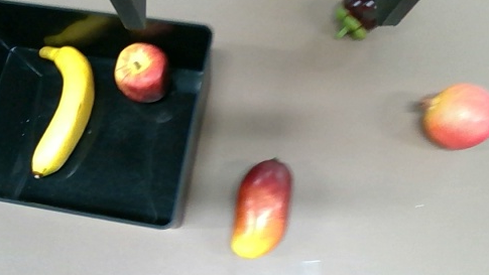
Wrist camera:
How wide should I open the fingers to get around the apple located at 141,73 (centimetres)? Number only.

6.8

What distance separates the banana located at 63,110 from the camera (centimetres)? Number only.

50.3

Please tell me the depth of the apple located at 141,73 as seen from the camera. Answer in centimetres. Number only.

48.6

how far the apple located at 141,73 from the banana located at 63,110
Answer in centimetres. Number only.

11.6

